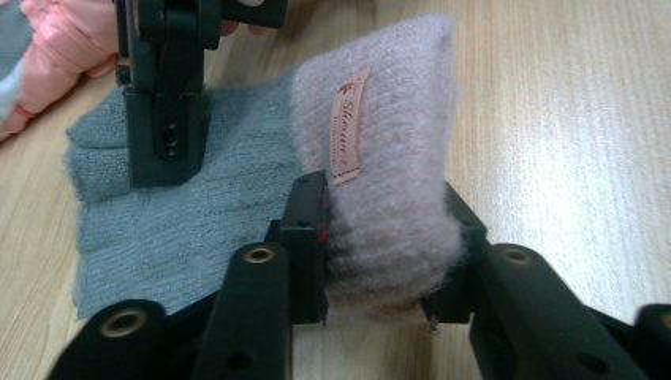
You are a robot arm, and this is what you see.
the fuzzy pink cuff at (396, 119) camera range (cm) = 8
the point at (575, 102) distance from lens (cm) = 12
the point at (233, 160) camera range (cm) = 12
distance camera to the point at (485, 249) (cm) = 7
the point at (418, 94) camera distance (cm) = 8
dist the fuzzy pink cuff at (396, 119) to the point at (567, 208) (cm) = 7
